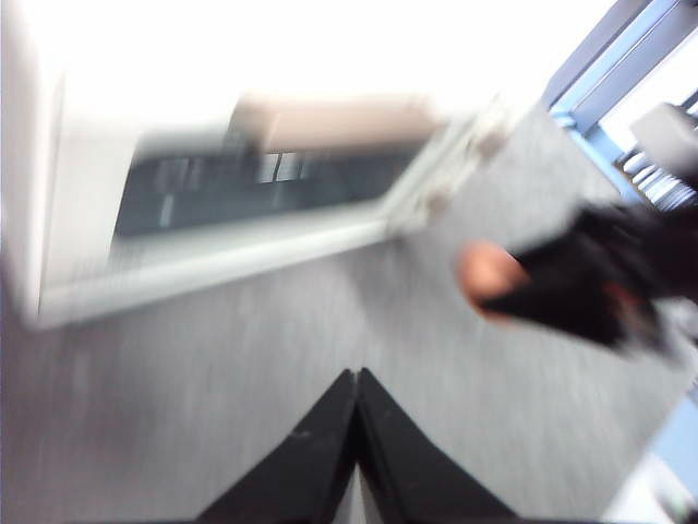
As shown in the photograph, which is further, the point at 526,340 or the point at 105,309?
the point at 526,340

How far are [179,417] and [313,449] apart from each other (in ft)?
0.89

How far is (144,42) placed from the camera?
191 millimetres

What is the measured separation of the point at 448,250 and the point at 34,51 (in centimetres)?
45.5

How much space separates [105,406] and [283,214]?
170mm

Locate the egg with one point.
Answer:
(488, 281)

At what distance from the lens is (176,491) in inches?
11.73

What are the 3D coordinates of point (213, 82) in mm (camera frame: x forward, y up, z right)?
(220, 80, -64)

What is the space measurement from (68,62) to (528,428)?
17.86 inches

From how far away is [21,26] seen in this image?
18.1 centimetres

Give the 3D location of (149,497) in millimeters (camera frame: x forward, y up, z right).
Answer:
(290, -137, -120)

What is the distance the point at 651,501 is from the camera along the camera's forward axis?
0.49m

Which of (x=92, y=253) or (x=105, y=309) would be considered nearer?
(x=92, y=253)

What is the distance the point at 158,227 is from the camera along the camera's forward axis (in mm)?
294

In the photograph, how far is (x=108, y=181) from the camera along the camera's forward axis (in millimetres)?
238

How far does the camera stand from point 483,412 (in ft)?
1.49

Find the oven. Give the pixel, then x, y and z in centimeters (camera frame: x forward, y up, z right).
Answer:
(218,251), at (35.6, 0.8, -9.9)

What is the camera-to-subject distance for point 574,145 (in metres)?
0.95

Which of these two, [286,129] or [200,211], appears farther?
[200,211]
